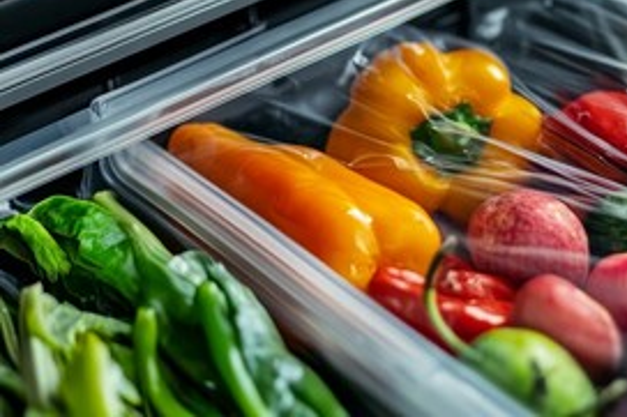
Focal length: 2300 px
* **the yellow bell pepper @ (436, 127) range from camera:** 106.1 cm
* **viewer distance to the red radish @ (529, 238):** 97.2 cm
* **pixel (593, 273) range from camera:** 96.1 cm
